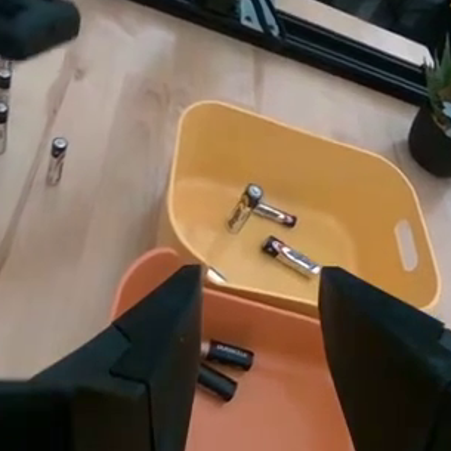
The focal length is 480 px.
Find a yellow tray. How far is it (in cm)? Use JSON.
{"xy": [326, 181], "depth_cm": 41.3}
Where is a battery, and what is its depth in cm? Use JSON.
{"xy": [59, 144], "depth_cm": 33.0}
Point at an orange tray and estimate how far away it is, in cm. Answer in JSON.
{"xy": [280, 423], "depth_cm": 30.7}
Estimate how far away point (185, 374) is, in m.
0.08
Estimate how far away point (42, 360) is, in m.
0.28
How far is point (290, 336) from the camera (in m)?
0.32
